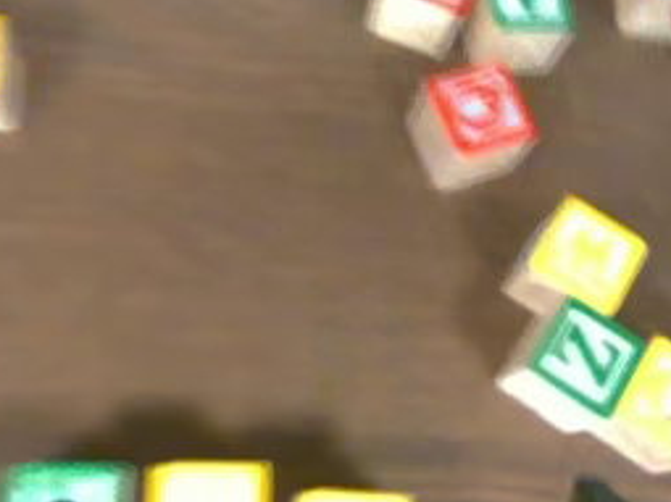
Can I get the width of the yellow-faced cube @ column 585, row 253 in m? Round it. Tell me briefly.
0.03m wide.
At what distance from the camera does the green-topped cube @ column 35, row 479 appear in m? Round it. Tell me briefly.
Estimated at 0.24m.
